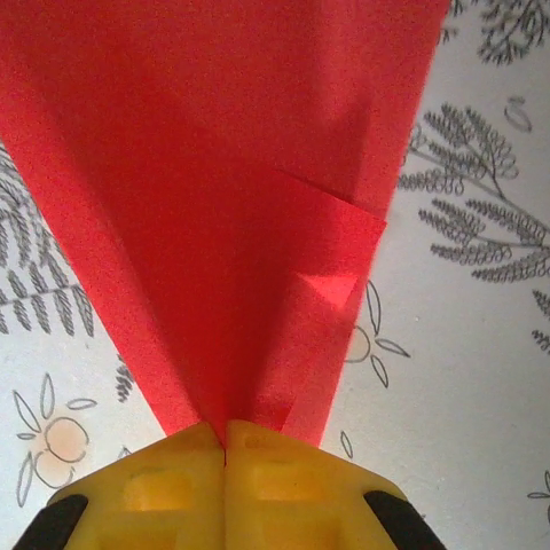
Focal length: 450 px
Query: Please report the distance between the fingertips and the layered red paper seen at (206, 149). (Unit: cm)
Result: about 6.2 centimetres
